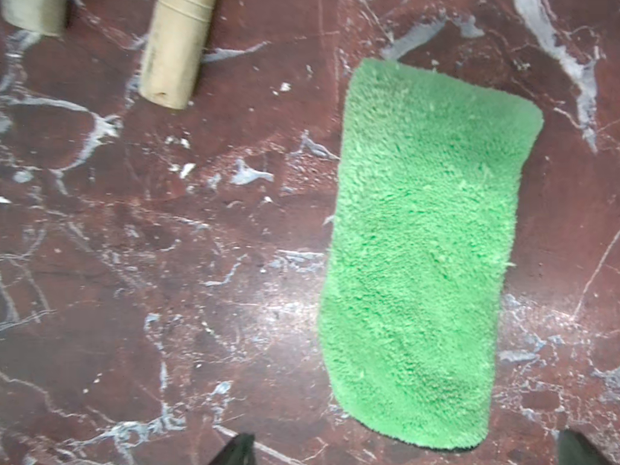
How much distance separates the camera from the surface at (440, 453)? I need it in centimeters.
Approximately 25.1cm.

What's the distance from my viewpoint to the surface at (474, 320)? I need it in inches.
About 6.2in.

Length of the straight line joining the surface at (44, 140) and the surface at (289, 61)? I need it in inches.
Around 6.7in, point to point.

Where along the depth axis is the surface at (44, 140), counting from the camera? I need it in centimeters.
Somewhere near 29.5cm.

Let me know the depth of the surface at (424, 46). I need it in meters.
I'd say 0.189m.

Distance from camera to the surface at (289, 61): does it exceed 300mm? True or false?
false

